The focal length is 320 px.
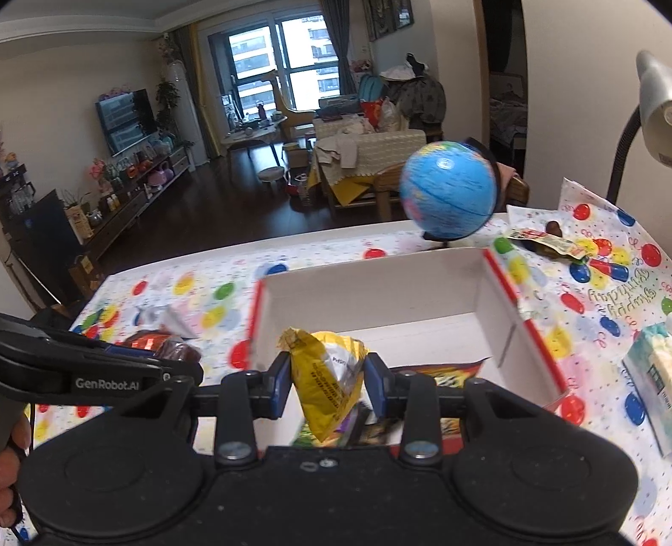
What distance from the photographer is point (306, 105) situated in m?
4.406

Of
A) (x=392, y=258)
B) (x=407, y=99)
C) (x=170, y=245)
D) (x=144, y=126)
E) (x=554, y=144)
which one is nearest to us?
(x=392, y=258)

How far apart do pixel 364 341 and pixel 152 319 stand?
34.0 cm

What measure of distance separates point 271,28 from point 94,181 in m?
3.284

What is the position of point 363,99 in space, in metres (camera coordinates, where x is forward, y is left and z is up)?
(3.286, -0.327, 2.022)

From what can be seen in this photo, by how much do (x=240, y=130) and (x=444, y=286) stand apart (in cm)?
379.7

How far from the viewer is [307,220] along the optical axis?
2.303 m

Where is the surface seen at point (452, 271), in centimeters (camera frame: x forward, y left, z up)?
(37.5, -14.4, 0.2)

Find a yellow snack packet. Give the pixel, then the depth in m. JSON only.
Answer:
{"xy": [325, 378], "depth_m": 0.122}

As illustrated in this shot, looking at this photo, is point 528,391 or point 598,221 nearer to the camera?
point 528,391

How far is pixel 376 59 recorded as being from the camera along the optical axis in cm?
340.3

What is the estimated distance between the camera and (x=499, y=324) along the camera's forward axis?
0.330 meters

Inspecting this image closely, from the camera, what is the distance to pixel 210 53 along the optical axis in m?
3.710

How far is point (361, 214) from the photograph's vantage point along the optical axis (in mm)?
2176

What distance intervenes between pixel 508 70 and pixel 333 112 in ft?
11.221

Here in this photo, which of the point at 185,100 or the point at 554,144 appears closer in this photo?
the point at 554,144

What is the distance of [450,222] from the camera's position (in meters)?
0.391

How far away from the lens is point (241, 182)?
3248 mm
